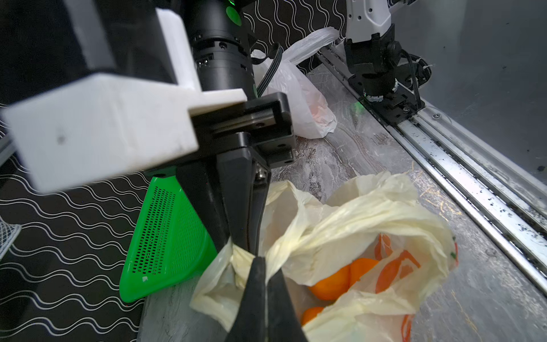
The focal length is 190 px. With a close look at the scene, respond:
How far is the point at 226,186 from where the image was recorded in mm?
112

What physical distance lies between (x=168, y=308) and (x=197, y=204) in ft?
1.637

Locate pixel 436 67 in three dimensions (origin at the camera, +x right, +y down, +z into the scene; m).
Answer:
(0.361, -0.191, 0.413)

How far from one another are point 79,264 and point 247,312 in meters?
0.637

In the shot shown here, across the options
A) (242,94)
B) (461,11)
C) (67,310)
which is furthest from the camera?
(461,11)

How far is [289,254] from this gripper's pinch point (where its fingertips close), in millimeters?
12

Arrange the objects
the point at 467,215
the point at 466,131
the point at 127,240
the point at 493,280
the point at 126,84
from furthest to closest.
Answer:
1. the point at 127,240
2. the point at 466,131
3. the point at 467,215
4. the point at 493,280
5. the point at 126,84

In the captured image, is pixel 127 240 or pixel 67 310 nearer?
pixel 67 310

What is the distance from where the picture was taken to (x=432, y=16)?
0.491 metres

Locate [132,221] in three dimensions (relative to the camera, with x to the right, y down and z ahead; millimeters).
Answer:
(-444, 181, 622)

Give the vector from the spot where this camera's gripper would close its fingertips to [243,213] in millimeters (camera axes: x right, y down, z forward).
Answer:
(-15, -22, 18)

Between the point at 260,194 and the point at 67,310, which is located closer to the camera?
the point at 260,194

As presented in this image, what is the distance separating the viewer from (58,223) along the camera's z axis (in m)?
0.469

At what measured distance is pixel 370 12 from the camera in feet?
1.021

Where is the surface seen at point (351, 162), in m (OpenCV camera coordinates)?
(0.175, 0.001, 0.405)

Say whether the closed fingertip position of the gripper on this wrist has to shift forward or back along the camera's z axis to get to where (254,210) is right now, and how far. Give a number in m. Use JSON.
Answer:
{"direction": "forward", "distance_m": 0.025}

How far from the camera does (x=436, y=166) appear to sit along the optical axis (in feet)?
1.068

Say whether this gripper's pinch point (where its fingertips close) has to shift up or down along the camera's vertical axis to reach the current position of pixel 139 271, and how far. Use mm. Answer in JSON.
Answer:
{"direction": "down", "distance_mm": 204}

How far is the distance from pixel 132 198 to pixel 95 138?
0.762 meters

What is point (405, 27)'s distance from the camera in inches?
20.48

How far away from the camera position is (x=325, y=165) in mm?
434

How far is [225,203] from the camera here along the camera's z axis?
0.373 feet

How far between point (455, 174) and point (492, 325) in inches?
7.17

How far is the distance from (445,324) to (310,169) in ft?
0.980

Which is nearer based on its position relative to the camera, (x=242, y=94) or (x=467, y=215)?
(x=242, y=94)

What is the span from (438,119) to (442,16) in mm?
312

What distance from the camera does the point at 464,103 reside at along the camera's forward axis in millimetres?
348
